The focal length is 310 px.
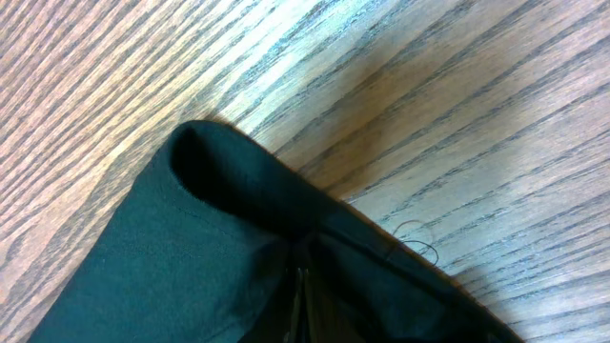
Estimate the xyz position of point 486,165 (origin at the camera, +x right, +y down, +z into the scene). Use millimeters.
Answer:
(58, -2, 97)

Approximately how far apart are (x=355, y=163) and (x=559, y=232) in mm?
69

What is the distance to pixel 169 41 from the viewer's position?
0.346 feet

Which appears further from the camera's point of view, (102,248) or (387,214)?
(102,248)

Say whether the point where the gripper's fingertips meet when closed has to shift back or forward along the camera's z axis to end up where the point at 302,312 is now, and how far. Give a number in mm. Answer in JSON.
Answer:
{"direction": "back", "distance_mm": 24}

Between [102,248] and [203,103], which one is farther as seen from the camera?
[102,248]

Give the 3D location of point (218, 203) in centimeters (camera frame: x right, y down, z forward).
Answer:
(-3.2, 1.3, 11.9)

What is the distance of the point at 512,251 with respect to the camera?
0.104m

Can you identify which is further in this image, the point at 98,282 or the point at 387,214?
the point at 98,282

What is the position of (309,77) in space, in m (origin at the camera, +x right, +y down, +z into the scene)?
(0.002, -0.030, 0.100)

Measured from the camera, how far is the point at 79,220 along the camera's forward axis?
0.463 feet

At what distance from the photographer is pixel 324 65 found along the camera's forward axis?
0.320 ft

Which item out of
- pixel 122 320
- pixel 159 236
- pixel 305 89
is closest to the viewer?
pixel 305 89

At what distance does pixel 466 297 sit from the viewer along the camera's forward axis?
0.112 meters

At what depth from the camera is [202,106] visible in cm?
11.1

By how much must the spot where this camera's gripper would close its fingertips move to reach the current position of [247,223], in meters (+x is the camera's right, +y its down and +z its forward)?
(-0.021, -0.014, 0.024)

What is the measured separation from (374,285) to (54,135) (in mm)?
144

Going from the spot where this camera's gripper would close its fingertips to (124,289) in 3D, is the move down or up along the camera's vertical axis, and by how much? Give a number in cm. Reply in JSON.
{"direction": "down", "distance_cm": 2.0}

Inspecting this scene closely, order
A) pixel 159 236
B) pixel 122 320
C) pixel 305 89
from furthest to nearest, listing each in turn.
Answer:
pixel 122 320 > pixel 159 236 > pixel 305 89

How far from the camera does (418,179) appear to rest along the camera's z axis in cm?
10.3

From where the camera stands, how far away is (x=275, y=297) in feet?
0.232

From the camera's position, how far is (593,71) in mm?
84

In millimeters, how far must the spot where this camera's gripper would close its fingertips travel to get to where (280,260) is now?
25

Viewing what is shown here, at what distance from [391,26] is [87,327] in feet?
0.636

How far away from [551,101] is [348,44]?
61 mm

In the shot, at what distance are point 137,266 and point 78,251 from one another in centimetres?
3.8

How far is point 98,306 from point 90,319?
12 mm
